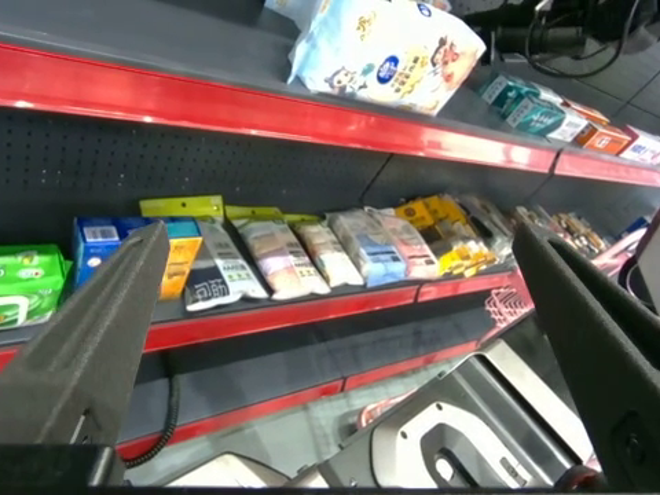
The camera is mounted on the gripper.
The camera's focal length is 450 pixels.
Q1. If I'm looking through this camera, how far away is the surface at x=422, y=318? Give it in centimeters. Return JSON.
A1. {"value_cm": 167.4}

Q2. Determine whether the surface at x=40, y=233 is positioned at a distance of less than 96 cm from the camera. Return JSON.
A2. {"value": true}

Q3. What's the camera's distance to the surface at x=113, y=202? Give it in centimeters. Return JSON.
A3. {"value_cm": 76.1}

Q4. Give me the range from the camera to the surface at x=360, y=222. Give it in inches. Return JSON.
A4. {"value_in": 41.2}

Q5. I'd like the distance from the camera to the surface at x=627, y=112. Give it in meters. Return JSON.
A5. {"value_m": 1.483}

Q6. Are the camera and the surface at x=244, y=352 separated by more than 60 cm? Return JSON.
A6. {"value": true}

